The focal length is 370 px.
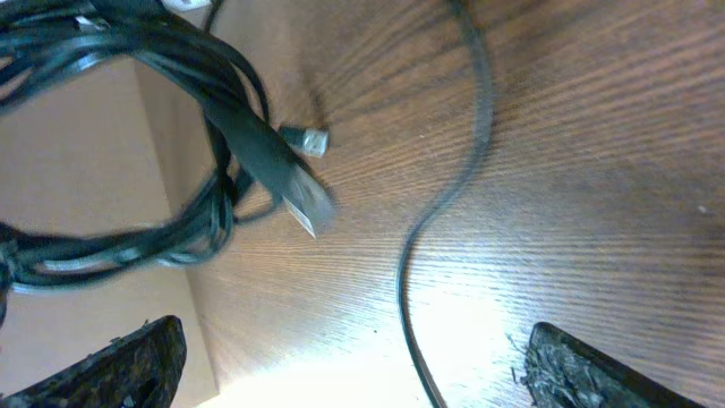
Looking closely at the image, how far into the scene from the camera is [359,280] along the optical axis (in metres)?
0.22

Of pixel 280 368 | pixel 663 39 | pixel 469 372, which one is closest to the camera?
pixel 663 39

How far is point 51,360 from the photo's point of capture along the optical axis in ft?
2.21

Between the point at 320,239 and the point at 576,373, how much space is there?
192mm

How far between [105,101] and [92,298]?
0.41m

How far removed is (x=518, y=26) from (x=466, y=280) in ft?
0.31

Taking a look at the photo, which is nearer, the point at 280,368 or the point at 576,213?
the point at 576,213

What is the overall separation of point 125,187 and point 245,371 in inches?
19.22

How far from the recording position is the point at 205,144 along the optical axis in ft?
1.49

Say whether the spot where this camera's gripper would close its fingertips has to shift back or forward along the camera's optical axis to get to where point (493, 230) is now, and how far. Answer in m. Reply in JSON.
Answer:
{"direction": "forward", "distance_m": 0.042}

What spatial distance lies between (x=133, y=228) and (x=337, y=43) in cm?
76.1

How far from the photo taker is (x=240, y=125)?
12.4 cm

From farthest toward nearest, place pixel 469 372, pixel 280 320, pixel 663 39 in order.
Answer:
1. pixel 280 320
2. pixel 469 372
3. pixel 663 39

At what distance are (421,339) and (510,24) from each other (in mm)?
144

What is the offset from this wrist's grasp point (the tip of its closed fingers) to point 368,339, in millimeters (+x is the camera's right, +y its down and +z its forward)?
(6, 50, 133)

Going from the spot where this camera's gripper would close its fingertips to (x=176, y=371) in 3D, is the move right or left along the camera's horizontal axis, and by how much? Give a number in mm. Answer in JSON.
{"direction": "left", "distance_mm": 46}

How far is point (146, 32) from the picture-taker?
0.363 ft

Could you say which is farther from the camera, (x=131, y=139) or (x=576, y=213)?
(x=131, y=139)

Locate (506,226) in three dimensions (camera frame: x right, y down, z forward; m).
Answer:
(0.053, 0.008, 0.131)

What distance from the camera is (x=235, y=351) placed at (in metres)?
0.57

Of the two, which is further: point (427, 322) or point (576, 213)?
point (427, 322)

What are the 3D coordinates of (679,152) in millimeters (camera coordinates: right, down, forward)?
(77, -12, 88)

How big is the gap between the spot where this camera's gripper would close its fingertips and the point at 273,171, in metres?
0.07

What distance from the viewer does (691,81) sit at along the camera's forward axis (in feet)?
0.27

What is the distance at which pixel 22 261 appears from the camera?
120 millimetres

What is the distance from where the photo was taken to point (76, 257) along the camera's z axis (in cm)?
12.9

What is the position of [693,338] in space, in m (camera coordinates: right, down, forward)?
(0.085, 0.035, 0.093)
